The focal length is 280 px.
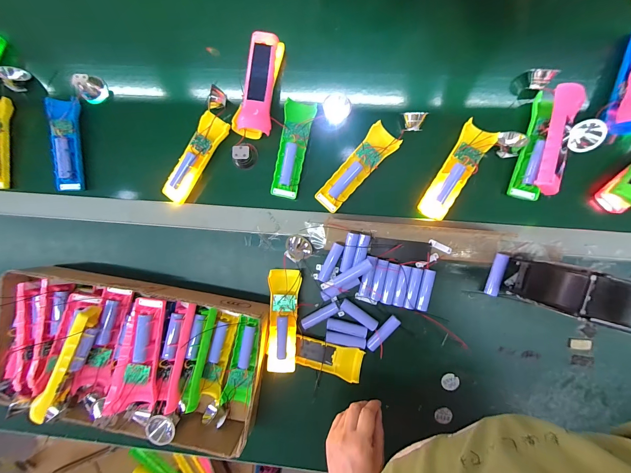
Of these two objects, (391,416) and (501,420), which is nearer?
(501,420)

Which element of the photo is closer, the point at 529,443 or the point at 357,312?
the point at 529,443

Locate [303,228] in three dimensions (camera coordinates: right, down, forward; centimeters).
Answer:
(-2.1, -1.3, 46.0)

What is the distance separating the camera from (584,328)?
1.420 feet

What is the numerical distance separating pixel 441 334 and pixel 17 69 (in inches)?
33.22

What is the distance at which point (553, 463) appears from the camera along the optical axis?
0.635ft

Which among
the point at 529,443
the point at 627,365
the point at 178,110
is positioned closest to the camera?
the point at 529,443

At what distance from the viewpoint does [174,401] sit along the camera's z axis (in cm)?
39.9

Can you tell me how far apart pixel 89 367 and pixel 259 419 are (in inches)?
10.72

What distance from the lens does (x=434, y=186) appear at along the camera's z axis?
1.438 ft

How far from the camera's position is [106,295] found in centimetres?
42.7

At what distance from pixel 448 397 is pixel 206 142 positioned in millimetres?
571

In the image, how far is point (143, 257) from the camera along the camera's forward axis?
0.510 meters

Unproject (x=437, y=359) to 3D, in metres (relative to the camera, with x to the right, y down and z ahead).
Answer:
(0.199, 0.201, 0.455)

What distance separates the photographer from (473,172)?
42.4 centimetres

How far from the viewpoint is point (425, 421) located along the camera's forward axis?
455mm

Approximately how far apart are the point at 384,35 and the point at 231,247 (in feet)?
1.978

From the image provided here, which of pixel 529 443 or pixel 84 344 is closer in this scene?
pixel 529 443

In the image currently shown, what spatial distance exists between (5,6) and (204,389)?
1.096m

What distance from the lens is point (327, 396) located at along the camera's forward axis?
0.478 meters

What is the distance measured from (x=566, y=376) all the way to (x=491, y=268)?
0.679 ft

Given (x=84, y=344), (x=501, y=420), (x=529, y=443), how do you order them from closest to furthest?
(x=529, y=443)
(x=501, y=420)
(x=84, y=344)

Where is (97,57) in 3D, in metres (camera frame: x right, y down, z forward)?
(-0.710, -0.584, 0.906)
